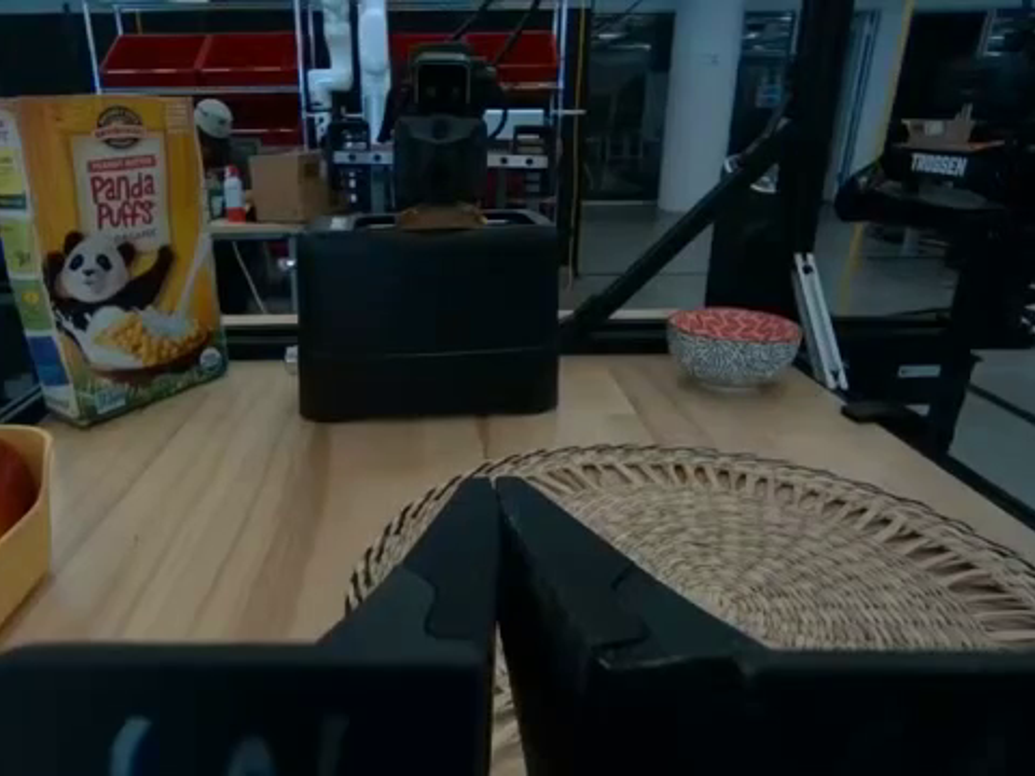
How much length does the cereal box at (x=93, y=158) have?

25.6 cm.

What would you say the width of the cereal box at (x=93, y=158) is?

17.7 cm.

